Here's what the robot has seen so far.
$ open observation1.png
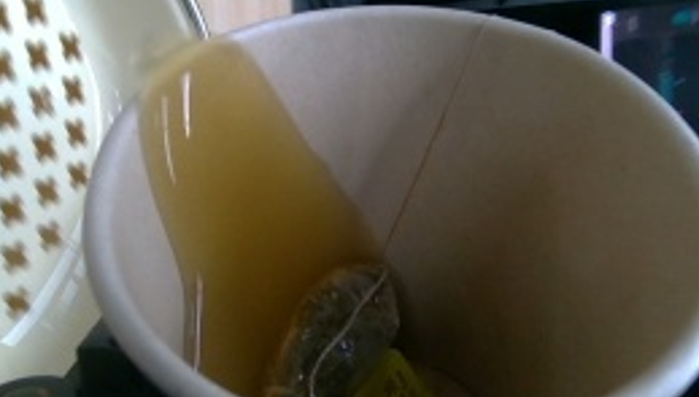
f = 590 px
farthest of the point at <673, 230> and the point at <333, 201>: the point at <333, 201>
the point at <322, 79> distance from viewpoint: 9.9 centimetres
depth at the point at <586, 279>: 9.1 centimetres
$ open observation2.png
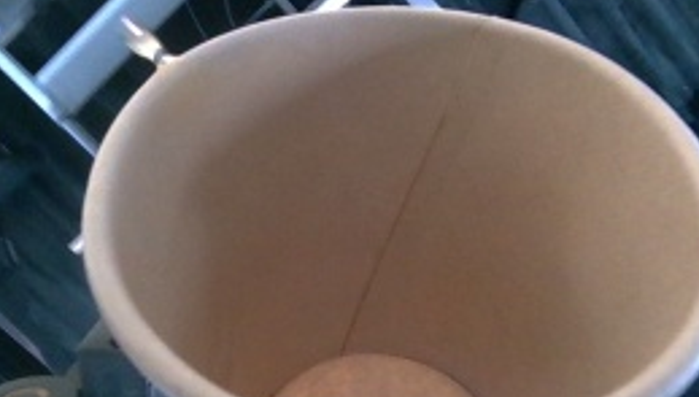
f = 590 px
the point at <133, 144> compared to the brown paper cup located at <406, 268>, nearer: the point at <133, 144>
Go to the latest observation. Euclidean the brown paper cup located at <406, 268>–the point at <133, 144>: 8.7 centimetres
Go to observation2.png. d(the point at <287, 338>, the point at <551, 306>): 6.9 centimetres
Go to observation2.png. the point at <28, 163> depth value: 185.5 centimetres
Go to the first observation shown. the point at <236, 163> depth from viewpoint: 9.5 centimetres
